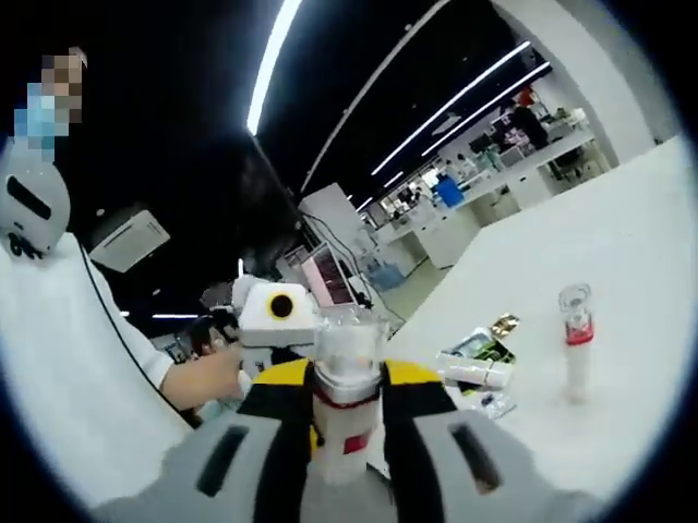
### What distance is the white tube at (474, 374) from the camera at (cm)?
30.8 cm.

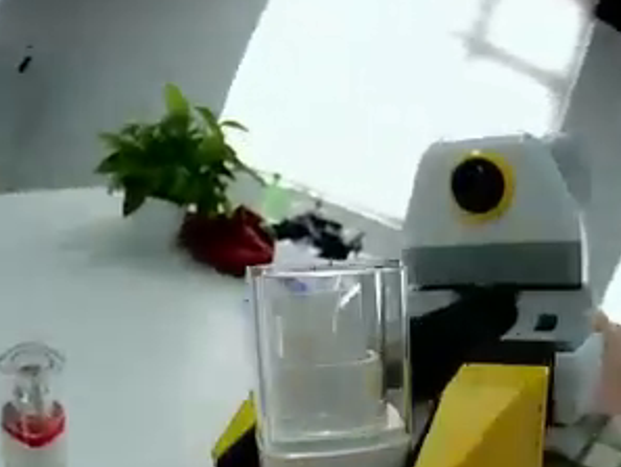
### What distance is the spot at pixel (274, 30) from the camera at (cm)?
234.6 cm.

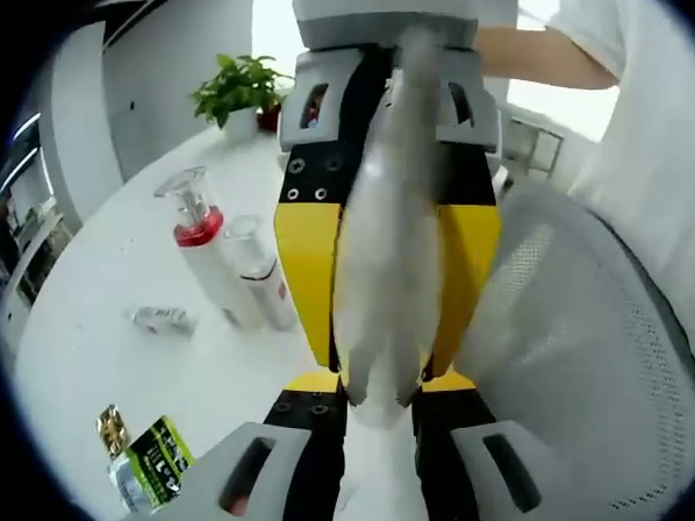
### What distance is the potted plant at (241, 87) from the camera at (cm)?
62.6 cm.

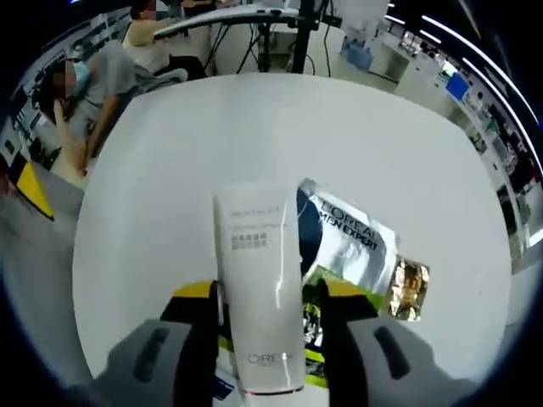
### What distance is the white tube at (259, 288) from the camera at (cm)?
9.6 cm.

